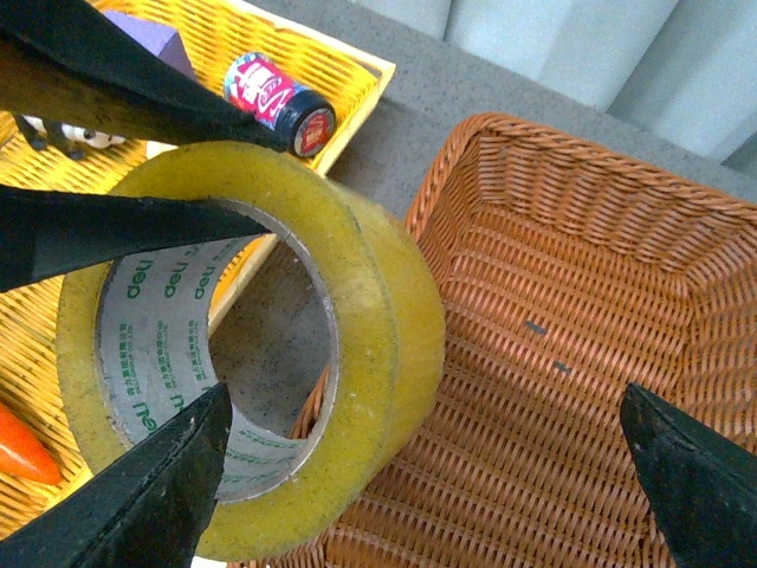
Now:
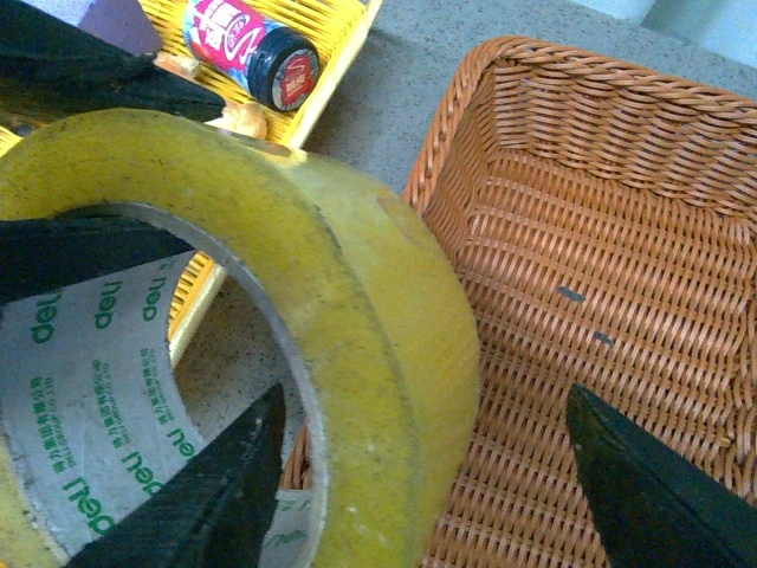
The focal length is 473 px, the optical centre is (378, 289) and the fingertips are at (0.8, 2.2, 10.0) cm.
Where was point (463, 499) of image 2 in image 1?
[408, 485]
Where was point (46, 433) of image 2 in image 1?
[124, 366]
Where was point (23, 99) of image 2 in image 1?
[170, 131]
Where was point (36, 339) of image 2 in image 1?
[128, 294]
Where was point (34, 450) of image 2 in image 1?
[116, 375]
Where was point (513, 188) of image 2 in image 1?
[491, 236]
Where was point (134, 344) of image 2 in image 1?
[185, 315]
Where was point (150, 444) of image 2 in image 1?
[190, 392]
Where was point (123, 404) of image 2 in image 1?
[173, 358]
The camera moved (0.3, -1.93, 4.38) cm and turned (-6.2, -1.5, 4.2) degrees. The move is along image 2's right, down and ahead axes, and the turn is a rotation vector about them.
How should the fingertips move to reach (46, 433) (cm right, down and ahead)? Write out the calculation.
Same point in image 1: (124, 366)
Lens distortion: small
Corrected for the turn = (124, 366) rotated by (6.2, 1.5, -4.2) degrees = (147, 331)
Parallax in y = 331 - 433 = -102 px
Pixels from centre = 331 - 289 = 42 px
Depth = (focal length · move down - pixels from centre · move ahead) / parallax = (473 · (-1.93) - 42 · 4.38) / (-102) = (-912.89 - 183.96) / (-102) = -1096.85 / (-102) = 10.8 cm
Right of the camera = (x - centre x) · depth / focal length = (46 - 378) · 10.8 / 473 = -7.6 cm
Down from the camera = (y - centre y) · depth / focal length = (433 - 289) · 10.8 / 473 = 3.3 cm
From the fingertips = (right, down, depth) - fingertips = (-7.6, 3.3, 10.8) - (0.8, 2.2, 10.0) = (-8.4, 1.1, 0.8) cm
Between the fingers? no
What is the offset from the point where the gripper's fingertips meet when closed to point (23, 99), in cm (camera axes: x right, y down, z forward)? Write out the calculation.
Same point in image 1: (170, 131)
Lens distortion: small
Corrected for the turn = (170, 131) rotated by (6.2, 1.5, -4.2) degrees = (163, 90)
Parallax in x = 163 - 23 = 140 px
Pixels from centre = 163 - 378 = -215 px
Depth = (focal length · move right - pixels from centre · move ahead) / parallax = (473 · 0.3 - (-215) · 4.38) / 140 = (141.9 - (-941.7)) / 140 = 1083.6 / 140 = 7.7 cm
Right of the camera = (x - centre x) · depth / focal length = (23 - 378) · 7.7 / 473 = -5.8 cm
Down from the camera = (y - centre y) · depth / focal length = (99 - 289) · 7.7 / 473 = -3.1 cm
From the fingertips = (right, down, depth) - fingertips = (-5.8, -3.1, 7.7) - (0.8, 2.2, 10.0) = (-6.6, -5.3, -2.3) cm
Between the fingers? no
